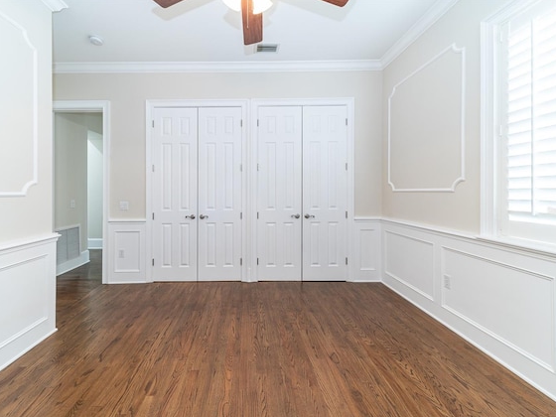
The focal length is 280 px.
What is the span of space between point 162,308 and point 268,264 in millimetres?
1481

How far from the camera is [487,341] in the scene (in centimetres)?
219

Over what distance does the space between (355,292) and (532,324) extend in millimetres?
1805

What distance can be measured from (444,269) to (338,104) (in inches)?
96.0

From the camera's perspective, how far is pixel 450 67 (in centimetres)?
262

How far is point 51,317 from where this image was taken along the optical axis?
7.64 ft

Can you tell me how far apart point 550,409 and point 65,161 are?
227 inches

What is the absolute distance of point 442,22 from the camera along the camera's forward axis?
272 cm

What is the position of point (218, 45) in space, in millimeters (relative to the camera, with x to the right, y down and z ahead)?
(-702, -1918, 3313)

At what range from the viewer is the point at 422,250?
3008mm

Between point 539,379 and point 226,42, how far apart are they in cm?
396

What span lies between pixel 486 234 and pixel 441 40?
184cm

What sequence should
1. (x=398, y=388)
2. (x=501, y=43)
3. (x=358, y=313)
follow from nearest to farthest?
1. (x=398, y=388)
2. (x=501, y=43)
3. (x=358, y=313)

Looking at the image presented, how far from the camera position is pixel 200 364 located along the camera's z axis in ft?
6.40

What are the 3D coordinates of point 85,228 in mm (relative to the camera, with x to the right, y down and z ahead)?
(-3357, 356, 4783)

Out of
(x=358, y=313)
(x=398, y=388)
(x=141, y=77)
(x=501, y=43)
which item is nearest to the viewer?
(x=398, y=388)

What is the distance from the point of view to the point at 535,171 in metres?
1.89

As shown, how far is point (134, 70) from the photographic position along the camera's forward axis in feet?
12.2

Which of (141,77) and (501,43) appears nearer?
(501,43)

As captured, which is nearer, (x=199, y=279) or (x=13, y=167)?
(x=13, y=167)

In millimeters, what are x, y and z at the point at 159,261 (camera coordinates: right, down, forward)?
(-1632, 728, 3803)

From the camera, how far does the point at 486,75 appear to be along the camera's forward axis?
7.37ft

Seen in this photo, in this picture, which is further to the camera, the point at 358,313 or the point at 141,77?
the point at 141,77
